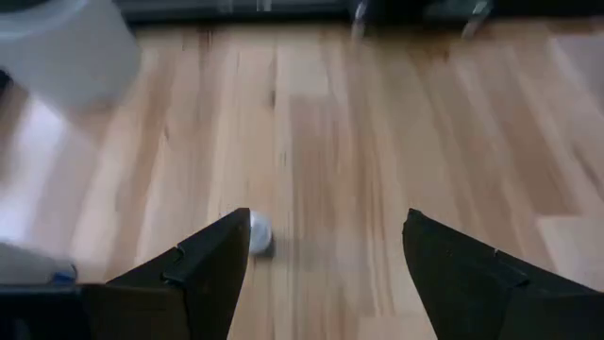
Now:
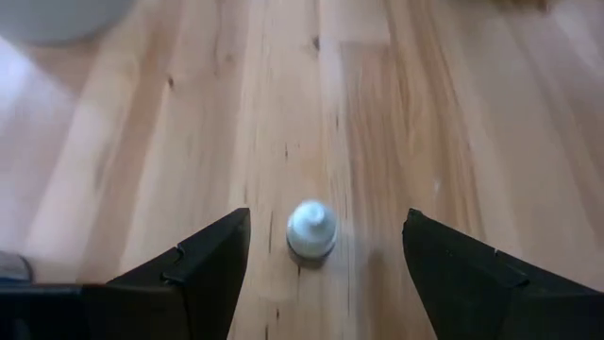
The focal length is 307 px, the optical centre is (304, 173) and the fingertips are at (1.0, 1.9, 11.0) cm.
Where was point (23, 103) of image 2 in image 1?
[61, 151]
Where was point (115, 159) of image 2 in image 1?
[128, 190]
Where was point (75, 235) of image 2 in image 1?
[102, 246]
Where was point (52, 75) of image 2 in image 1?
[81, 129]
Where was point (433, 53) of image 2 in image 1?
[360, 101]
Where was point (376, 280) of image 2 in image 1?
[307, 271]
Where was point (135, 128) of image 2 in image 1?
[141, 168]
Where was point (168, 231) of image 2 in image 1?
[166, 241]
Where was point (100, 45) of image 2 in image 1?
[115, 105]
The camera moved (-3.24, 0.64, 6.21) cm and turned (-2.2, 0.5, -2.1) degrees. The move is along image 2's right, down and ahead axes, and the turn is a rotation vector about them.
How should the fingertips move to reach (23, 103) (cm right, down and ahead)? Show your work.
Match in image 1: (61, 151)
Lens distortion: small
Without the rotation = (61, 151) rotated by (2.2, -0.5, 2.1) degrees = (57, 130)
Disparity in x = 57 − 23 = 34 px
Pixels from centre = 57 − 304 = -247 px
Depth = (focal length × move right − pixels from centre × move ahead) / disparity = (307 × (-3.24) − (-247) × 6.21) / 34 = (-994.68 − (-1533.87)) / 34 = 539.19 / 34 = 15.9 cm
Right of the camera ≈ -14.8 cm
Down from the camera ≈ -3.6 cm
Offset = (right, down, depth) − fingertips = (-14.8, -3.6, 15.9) − (1.0, 1.9, 11.0) = (-15.8, -5.5, 4.9) cm
Between the fingers? no
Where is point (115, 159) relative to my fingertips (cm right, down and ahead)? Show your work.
Match in image 1: (128, 190)
Lens distortion: small
Without the rotation = (128, 190) rotated by (2.2, -0.5, 2.1) degrees = (124, 172)
Disparity in y = 172 − 159 = 13 px
Pixels from centre = 172 − 173 = -1 px
Depth = (focal length × move down − pixels from centre × move ahead) / disparity = (307 × 0.64 − (-1) × 6.21) / 13 = (196.48 − (-6.21)) / 13 = 202.69 / 13 = 15.6 cm
Right of the camera ≈ -9.8 cm
Down from the camera ≈ -0.7 cm
Offset = (right, down, depth) − fingertips = (-9.8, -0.7, 15.6) − (1.0, 1.9, 11.0) = (-10.8, -2.6, 4.6) cm
Between the fingers? no
